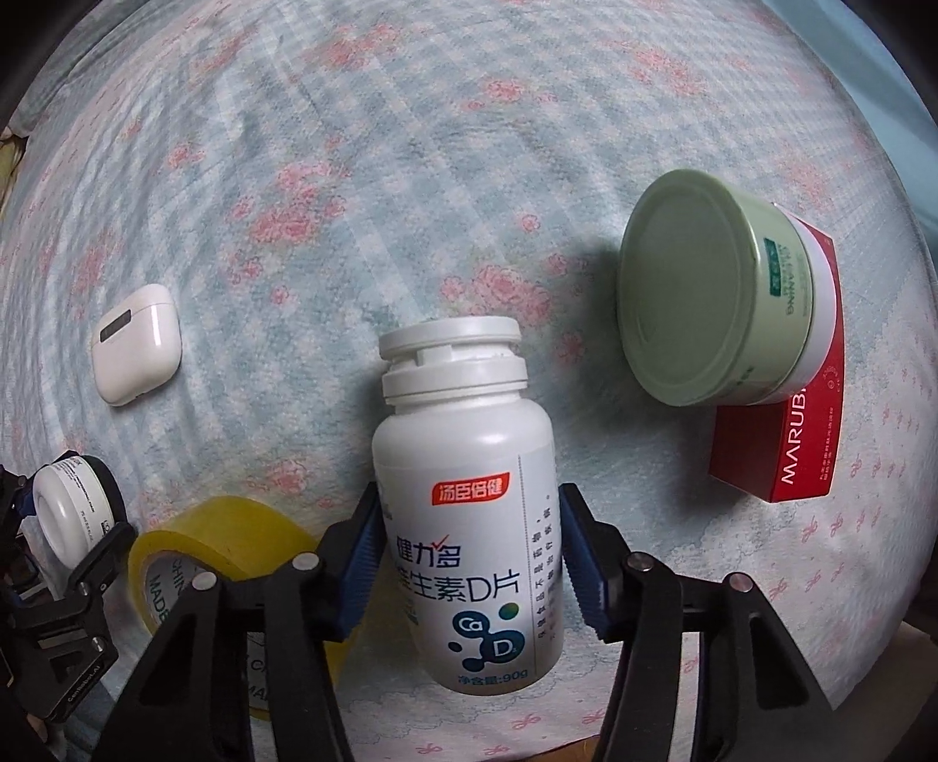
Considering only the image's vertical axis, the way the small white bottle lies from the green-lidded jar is down.
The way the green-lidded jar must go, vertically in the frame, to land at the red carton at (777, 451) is down.
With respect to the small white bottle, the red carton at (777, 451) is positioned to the right in the frame.
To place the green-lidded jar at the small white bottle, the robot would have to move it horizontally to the left in the image.
